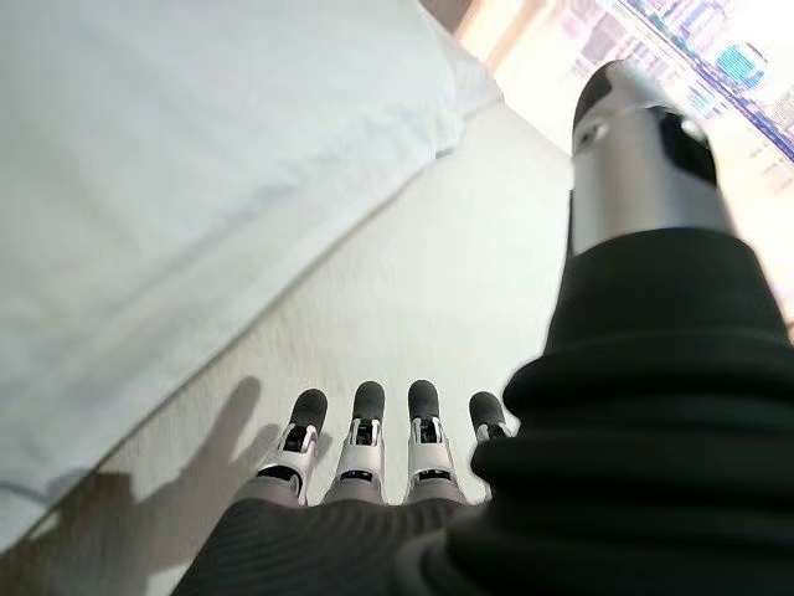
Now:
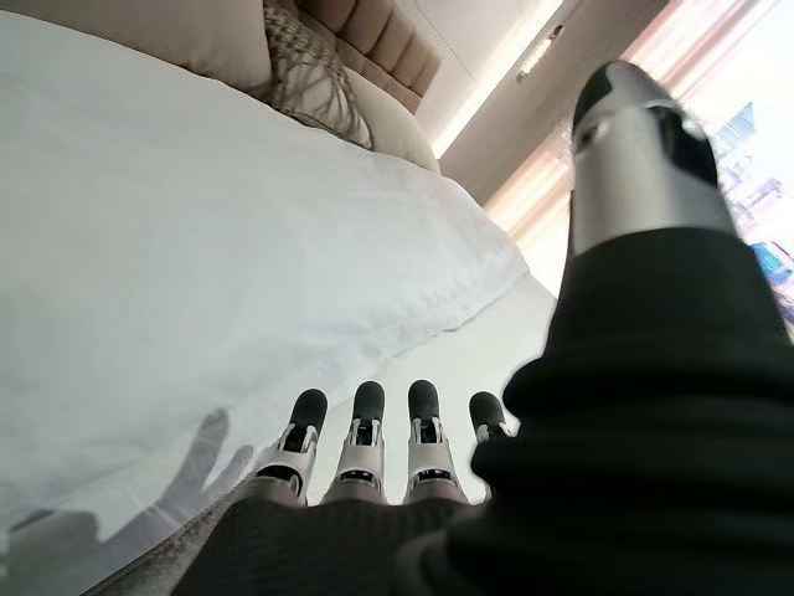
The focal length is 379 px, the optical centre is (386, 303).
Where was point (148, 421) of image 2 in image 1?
[194, 96]
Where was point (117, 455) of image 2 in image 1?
[179, 113]
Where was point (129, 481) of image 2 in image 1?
[198, 130]
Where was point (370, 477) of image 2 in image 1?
on the gripper
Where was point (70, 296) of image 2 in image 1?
out of view
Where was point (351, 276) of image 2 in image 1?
[332, 22]
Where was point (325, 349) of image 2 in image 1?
[326, 73]
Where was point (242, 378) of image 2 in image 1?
[260, 79]
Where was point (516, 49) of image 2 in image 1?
out of view
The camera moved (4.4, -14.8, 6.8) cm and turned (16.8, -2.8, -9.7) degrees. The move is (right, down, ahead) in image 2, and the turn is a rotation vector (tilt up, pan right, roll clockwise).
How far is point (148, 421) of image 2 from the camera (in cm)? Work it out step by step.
Match in image 1: (194, 96)
Lens distortion: small
With the camera's turn undone = (194, 96) rotated by (-16.8, 2.8, 9.7) degrees = (260, 203)
Parallax in y = 203 - 421 = -218 px
Pixels from centre = 203 - 303 = -100 px
Depth = (focal length * move down - pixels from centre * move ahead) / parallax = (379 * (-14.8) - (-100) * 6.8) / (-218) = (-5609.2 - (-680)) / (-218) = -4929.2 / (-218) = 22.6 cm
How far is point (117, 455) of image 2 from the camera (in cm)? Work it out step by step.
Match in image 1: (179, 113)
Lens distortion: small
With the camera's turn undone = (179, 113) rotated by (-16.8, 2.8, 9.7) degrees = (244, 214)
Parallax in y = 214 - 455 = -241 px
Pixels from centre = 214 - 303 = -89 px
Depth = (focal length * move down - pixels from centre * move ahead) / parallax = (379 * (-14.8) - (-89) * 6.8) / (-241) = (-5609.2 - (-605.2)) / (-241) = -5004 / (-241) = 20.8 cm
